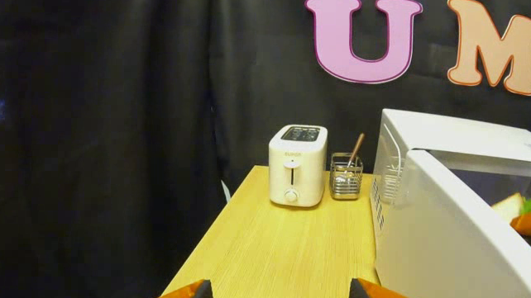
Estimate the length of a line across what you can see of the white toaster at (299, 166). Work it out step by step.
Real size ≈ 12.1 cm
Opposite edges: (268, 164), (325, 168)
Size in pixels = √((325 - 268)² + (168 - 164)²) = 57 px
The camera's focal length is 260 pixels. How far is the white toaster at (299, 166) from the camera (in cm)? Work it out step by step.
Distance from the camera = focal length · real size / size in pixels = 260 · 12.1 / 57 = 55.2 cm
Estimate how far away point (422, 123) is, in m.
0.417
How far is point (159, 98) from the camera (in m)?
0.565
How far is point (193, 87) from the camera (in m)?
0.664
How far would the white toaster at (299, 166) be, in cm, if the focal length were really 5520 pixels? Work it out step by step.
Distance from the camera = focal length · real size / size in pixels = 5520 · 12.1 / 57 = 1171.8 cm
